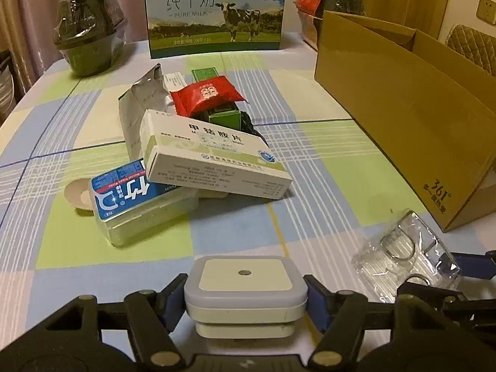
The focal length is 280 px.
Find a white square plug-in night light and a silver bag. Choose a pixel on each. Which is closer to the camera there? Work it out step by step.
White square plug-in night light: at (245, 292), depth ≈ 11.9 cm
Silver bag: at (137, 107), depth ≈ 26.4 cm
Comparison: 11.9 < 26.4
Answer: white square plug-in night light
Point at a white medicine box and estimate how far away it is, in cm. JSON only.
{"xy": [215, 159], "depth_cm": 19.7}
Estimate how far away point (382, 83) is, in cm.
27.7
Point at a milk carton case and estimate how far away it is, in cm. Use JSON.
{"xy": [215, 14], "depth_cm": 42.9}
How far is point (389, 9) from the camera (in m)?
0.598
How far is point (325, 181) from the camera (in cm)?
27.6
